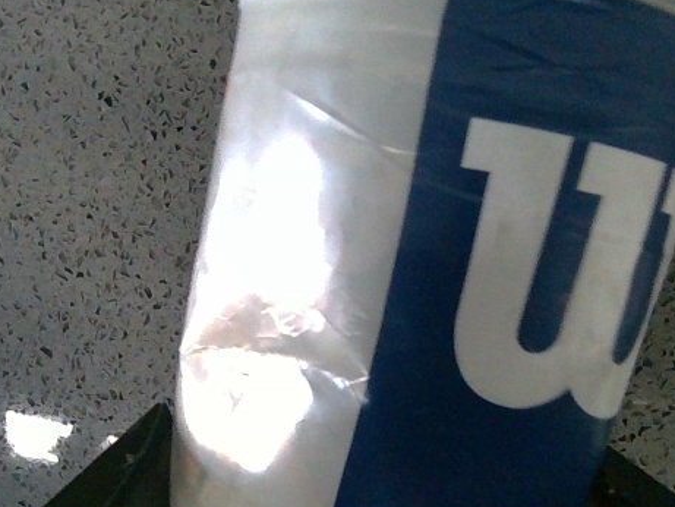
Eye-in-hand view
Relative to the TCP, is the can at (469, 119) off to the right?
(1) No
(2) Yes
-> 2
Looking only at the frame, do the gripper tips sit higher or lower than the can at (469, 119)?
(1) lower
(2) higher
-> 1
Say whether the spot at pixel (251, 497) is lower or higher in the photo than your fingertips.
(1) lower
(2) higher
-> 1
